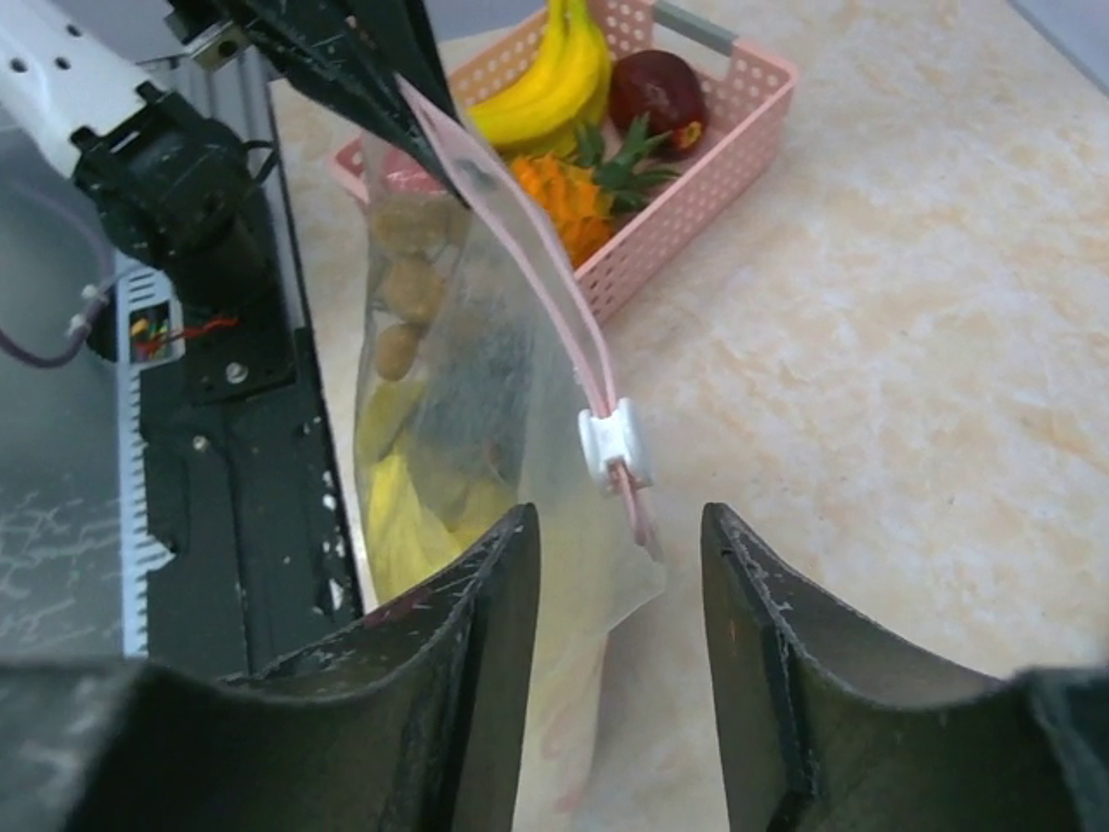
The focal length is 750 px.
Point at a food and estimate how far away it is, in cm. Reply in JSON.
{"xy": [654, 78], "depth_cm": 57.8}
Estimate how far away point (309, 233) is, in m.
0.587
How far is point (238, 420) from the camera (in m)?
0.500
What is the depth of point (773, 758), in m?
0.077
